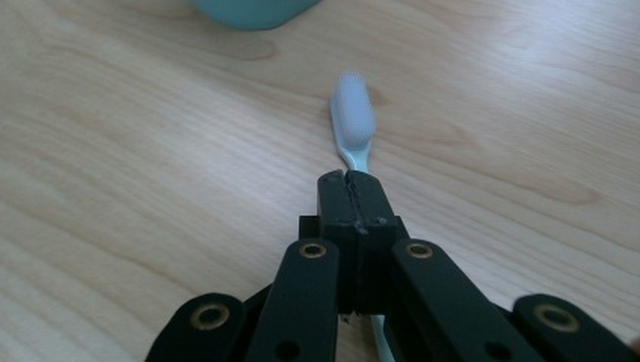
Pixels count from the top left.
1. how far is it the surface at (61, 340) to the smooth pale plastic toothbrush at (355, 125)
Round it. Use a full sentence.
The 3D distance between the surface at (61, 340) and the smooth pale plastic toothbrush at (355, 125) comes to 11 cm.
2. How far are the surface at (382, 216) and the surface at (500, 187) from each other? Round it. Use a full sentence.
Between the surface at (382, 216) and the surface at (500, 187), the distance is 6 cm.
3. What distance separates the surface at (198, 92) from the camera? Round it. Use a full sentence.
As far as I can tell, the surface at (198, 92) is 13 cm from the camera.
